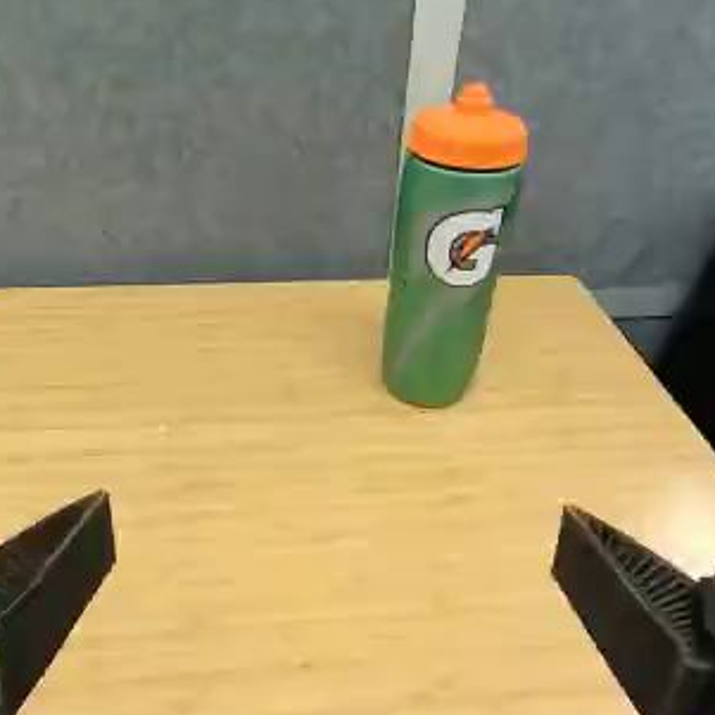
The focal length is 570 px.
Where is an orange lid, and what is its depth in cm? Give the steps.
Location: (466, 136)
Edges: (412, 127), (523, 127)
Span in the image = 523 - 412 = 111 px
Actual span: about 6.3 cm
Depth = focal length * actual span / span in the image = 570 * 6.3 / 111 = 32.4 cm
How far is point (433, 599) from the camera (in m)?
0.321
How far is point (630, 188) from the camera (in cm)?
57.4
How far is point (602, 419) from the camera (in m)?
0.438
